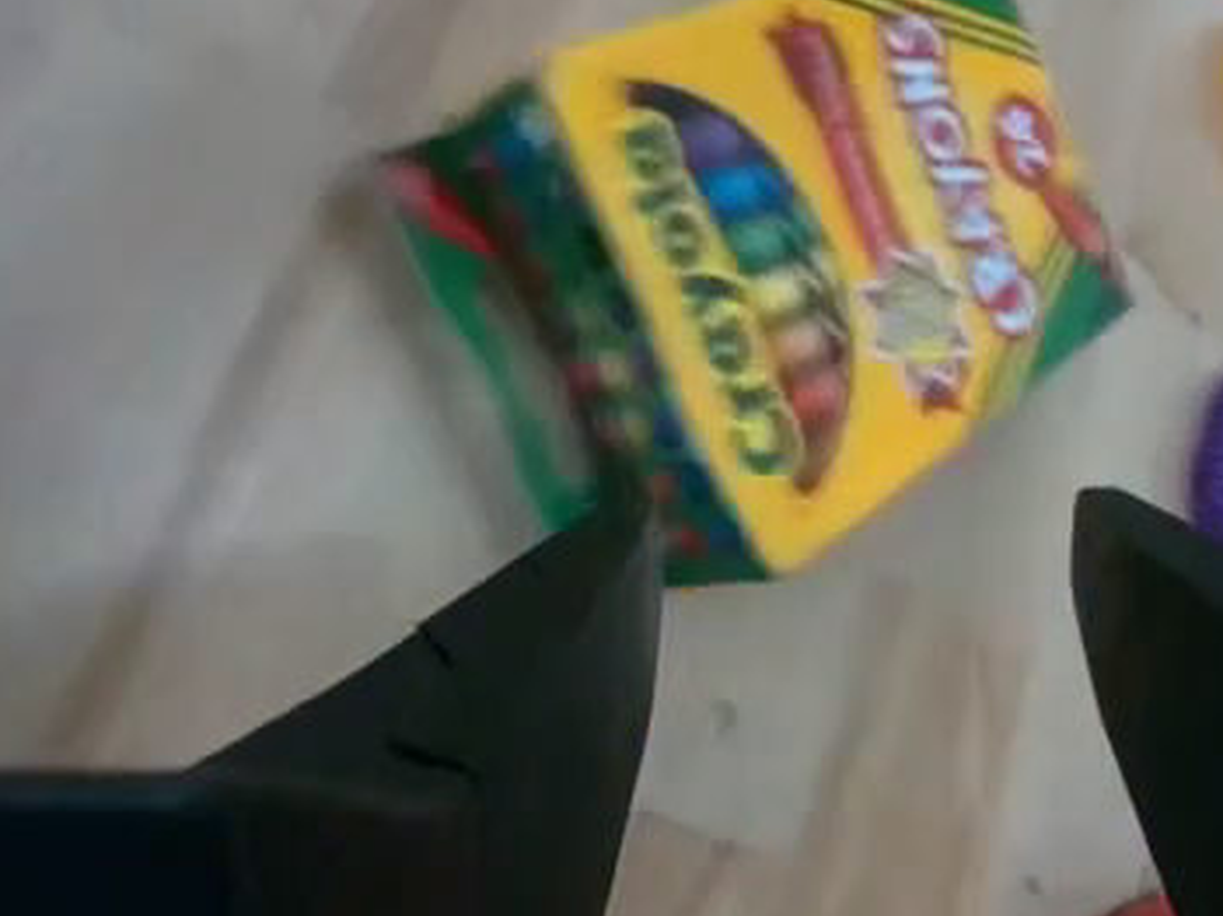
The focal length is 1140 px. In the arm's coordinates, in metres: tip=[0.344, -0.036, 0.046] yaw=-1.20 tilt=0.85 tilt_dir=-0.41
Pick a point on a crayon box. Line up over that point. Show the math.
Crayon box: pixel (766, 270)
Where the gripper would land: (594, 545)
Gap right in the picture ≈ 0.014 m
Gap up in the picture ≈ 0.036 m
Picture right, in the arm's axes = (cos(yaw), sin(yaw)) = (cos(-1.20), sin(-1.20)) = (0.362, -0.932)
Picture up, in the arm's axes = (-sin(yaw), cos(yaw)) = (0.932, 0.362)
Move = gap right × picture right + gap up × picture up = 0.014 × (0.362, -0.932) + 0.036 × (0.932, 0.362) = (0.039, 0.000) m
Goal = tip + move = (0.344, -0.036) + (0.039, 0.000) = (0.383, -0.036) m
Distance to move = √(0.039² + 0.000²) = 0.039 m
Lined up before the move (within 0.02 m)? 0.039 ≥ 0.02, so no
